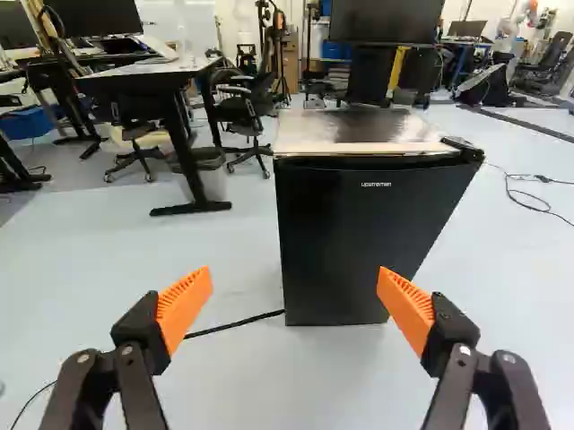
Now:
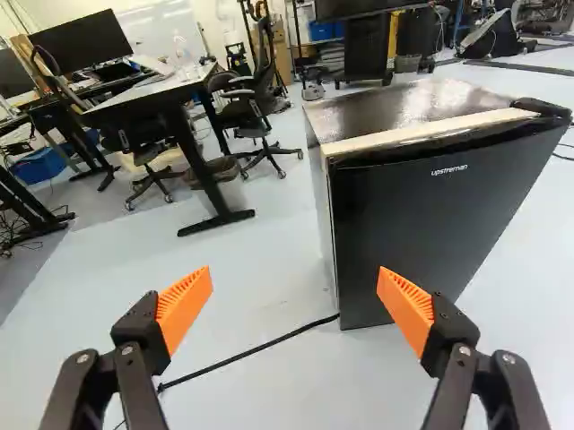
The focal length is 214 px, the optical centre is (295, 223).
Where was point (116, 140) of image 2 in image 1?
[107, 111]
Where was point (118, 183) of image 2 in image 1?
[102, 154]
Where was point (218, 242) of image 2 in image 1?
[188, 227]
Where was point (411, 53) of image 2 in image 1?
[409, 87]
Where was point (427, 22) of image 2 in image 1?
[428, 62]
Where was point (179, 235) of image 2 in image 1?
[151, 214]
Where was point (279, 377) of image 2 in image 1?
[215, 359]
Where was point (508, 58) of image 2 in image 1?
[496, 109]
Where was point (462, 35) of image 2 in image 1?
[461, 80]
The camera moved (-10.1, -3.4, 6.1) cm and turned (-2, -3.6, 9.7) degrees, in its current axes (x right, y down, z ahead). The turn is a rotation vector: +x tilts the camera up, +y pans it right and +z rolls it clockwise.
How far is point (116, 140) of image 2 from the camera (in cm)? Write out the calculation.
Match in image 1: (107, 111)
Lens distortion: small
With the camera's turn undone = (107, 111) rotated by (2, 3.6, -9.7) degrees = (111, 139)
Disparity in x = 111 − 116 = -5 px, too small to triangulate
Estimated depth ≈ 130.8 cm
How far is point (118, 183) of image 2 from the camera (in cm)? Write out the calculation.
Match in image 1: (102, 154)
Lens distortion: small
With the camera's turn undone = (102, 154) rotated by (2, 3.6, -9.7) degrees = (115, 181)
Disparity in x = 115 − 118 = -3 px, too small to triangulate
Estimated depth ≈ 230.1 cm
